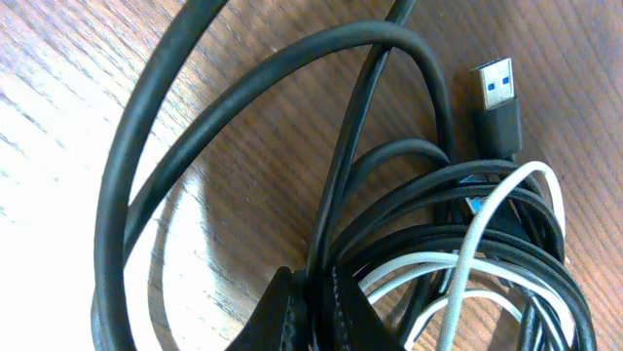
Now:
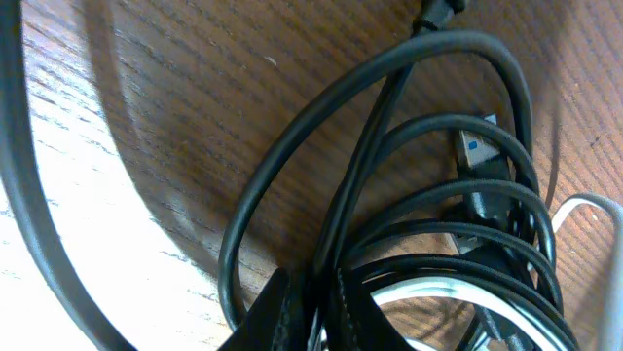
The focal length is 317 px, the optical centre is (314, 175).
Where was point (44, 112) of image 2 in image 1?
[77, 60]
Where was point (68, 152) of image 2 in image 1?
[87, 99]
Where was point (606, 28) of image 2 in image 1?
[561, 78]
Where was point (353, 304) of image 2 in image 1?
on the gripper
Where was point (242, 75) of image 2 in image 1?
[250, 60]
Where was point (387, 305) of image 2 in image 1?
hidden
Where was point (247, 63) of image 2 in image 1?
[256, 51]
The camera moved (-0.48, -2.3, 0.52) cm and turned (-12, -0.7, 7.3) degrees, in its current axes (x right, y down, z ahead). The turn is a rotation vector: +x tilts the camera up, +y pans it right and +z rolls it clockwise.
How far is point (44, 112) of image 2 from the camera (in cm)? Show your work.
Same point in image 1: (77, 60)
Lens distortion: small
With the camera's turn undone = (77, 60) rotated by (12, 0.7, -7.3) degrees = (43, 15)
Disparity in y = 15 - 112 = -97 px
Pixels from centre = 15 - 175 = -160 px
Depth = (focal length * move down - pixels from centre * move ahead) / disparity = (317 * (-2.3) - (-160) * 0.52) / (-97) = (-729.1 - (-83.2)) / (-97) = -645.9 / (-97) = 6.7 cm
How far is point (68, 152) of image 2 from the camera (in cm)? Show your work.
Same point in image 1: (87, 99)
Lens distortion: small
With the camera's turn undone = (87, 99) rotated by (12, 0.7, -7.3) degrees = (66, 57)
Disparity in y = 57 - 152 = -95 px
Pixels from centre = 57 - 175 = -118 px
Depth = (focal length * move down - pixels from centre * move ahead) / disparity = (317 * (-2.3) - (-118) * 0.52) / (-95) = (-729.1 - (-61.36)) / (-95) = -667.74 / (-95) = 7.0 cm
